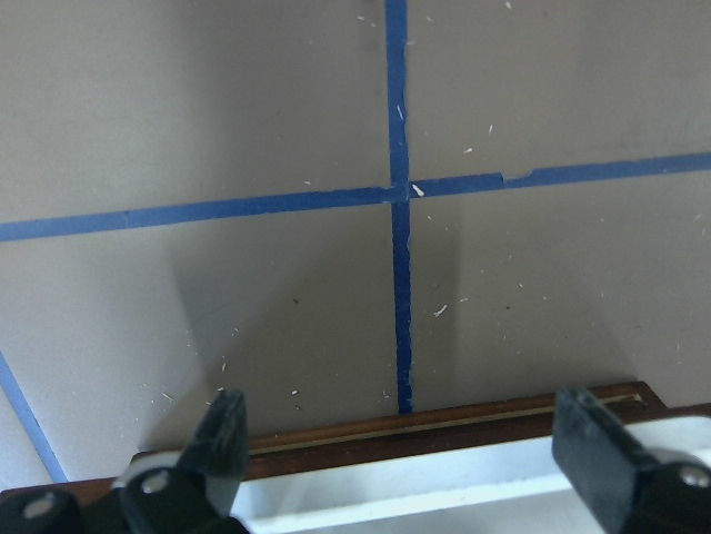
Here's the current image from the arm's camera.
the surface at 73,471-the surface at 429,18 closer to camera - the surface at 429,18
foreground pick, the surface at 656,358 vs the surface at 144,268 - the surface at 144,268
the surface at 53,141 distance from viewpoint - 0.25 m
Distance (the surface at 73,471, the surface at 144,268) - 0.17 m
depth of the surface at 373,129 - 0.26 m
the surface at 227,53 camera range - 0.23 m
